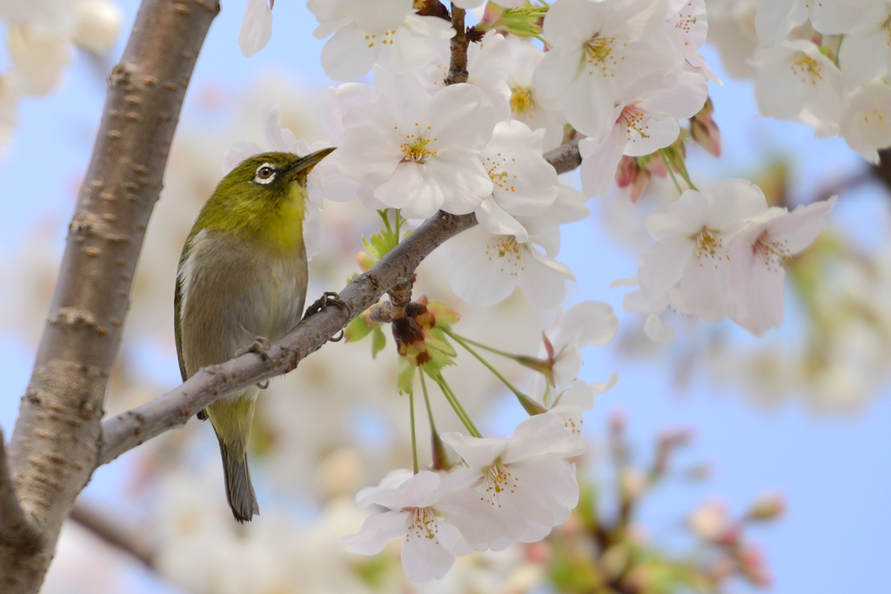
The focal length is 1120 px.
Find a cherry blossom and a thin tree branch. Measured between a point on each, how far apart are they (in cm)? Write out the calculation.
Cherry blossom: pixel (424, 522), depth ≈ 28.0 cm
Thin tree branch: pixel (298, 339), depth ≈ 27.2 cm
Gap in the image plane ≈ 5.5 cm
Depth gap = 28.0 - 27.2 = 0.8 cm
Total distance = √(gap in the image plane² + depth gap²) = √(5.5² + 0.8²) = 5.6 cm
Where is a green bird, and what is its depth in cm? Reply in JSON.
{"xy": [244, 290], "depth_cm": 34.7}
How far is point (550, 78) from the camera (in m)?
0.260
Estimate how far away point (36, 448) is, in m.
0.253
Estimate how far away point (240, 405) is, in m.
0.363
